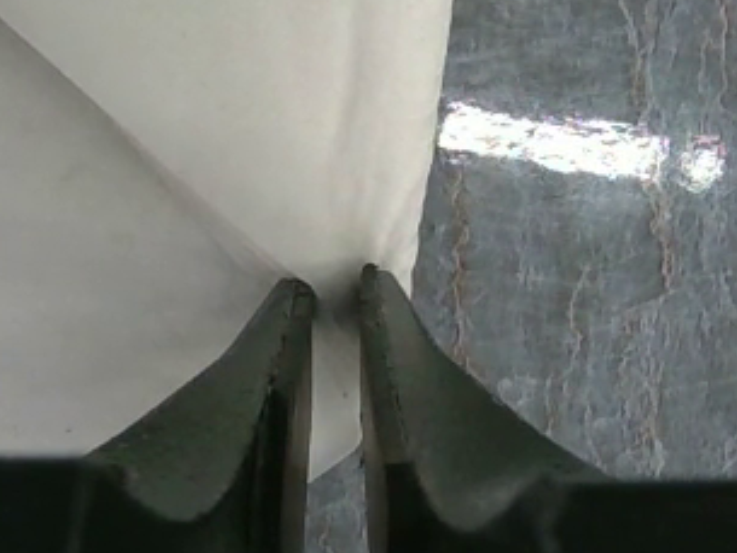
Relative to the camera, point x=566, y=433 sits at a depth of 169 mm.
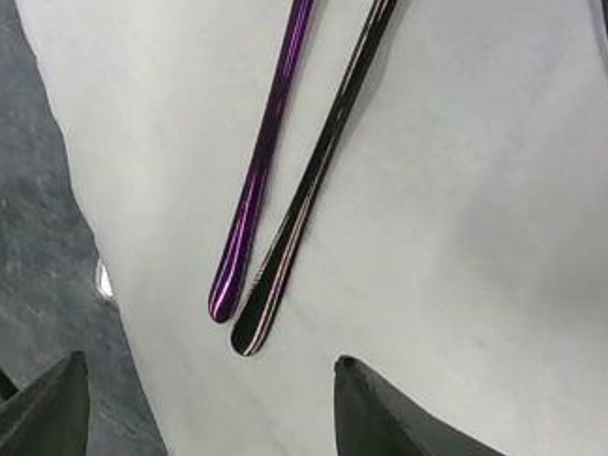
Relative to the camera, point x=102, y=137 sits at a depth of 268 mm.
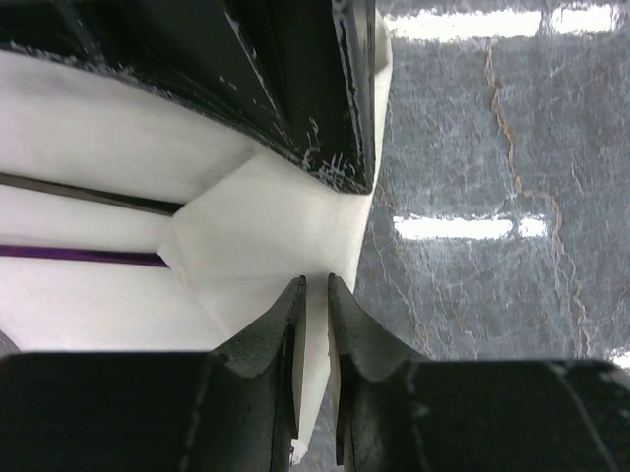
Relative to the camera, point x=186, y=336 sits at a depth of 167 mm.
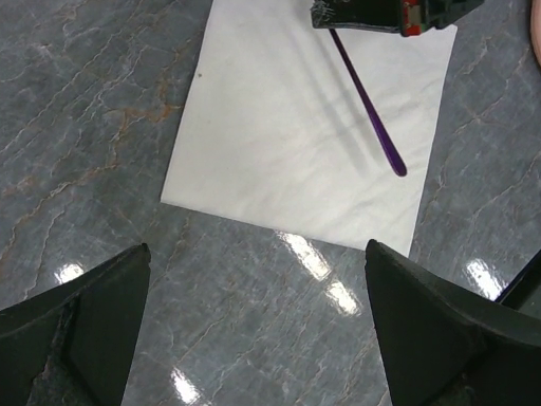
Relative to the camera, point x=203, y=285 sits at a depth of 288 mm.
